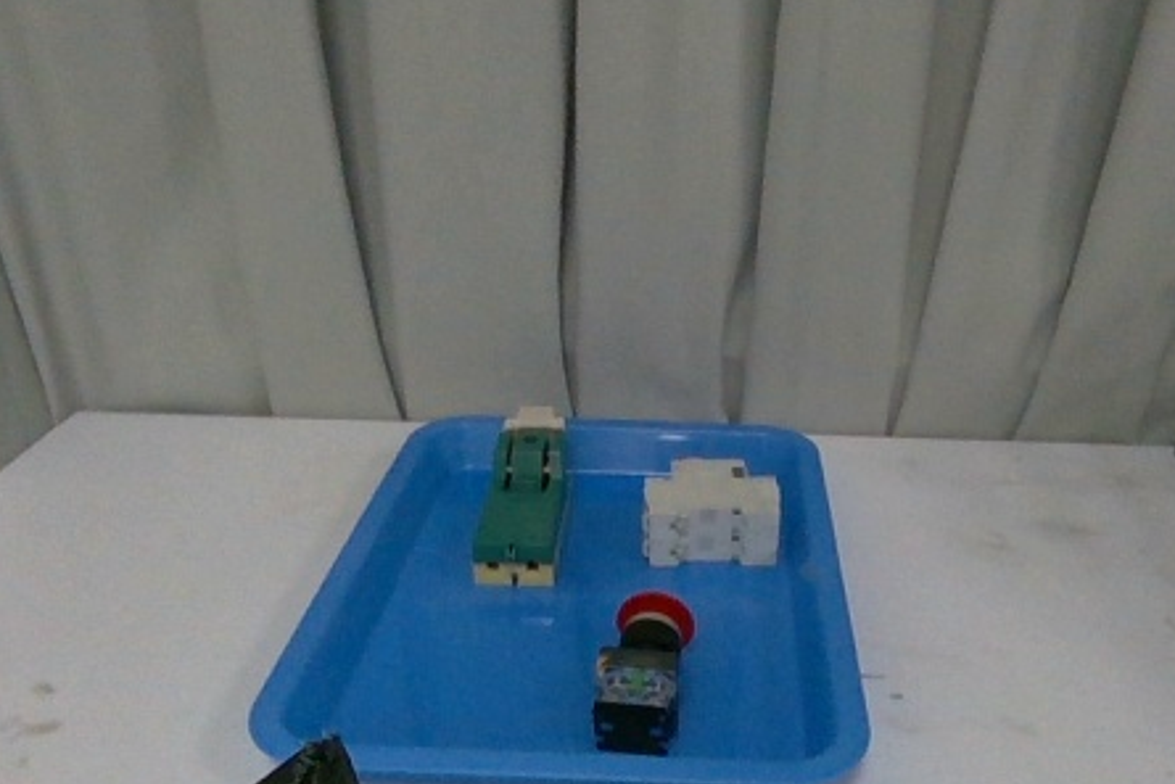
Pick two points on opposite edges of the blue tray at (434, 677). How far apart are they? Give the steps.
Real span ≈ 25.9 cm
Edges: (321, 588), (848, 621)
Apparent span = √((848 - 321)² + (621 - 588)²) = 528 px
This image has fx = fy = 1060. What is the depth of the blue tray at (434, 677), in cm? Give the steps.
Depth = focal length × real span / apparent span = 1060 × 25.9 / 528 = 52.0 cm
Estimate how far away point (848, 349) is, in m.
0.702
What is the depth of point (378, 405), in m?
0.735
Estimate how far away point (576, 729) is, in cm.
48.3
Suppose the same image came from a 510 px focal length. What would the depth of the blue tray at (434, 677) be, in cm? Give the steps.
Depth = focal length × real span / apparent span = 510 × 25.9 / 528 = 25.0 cm
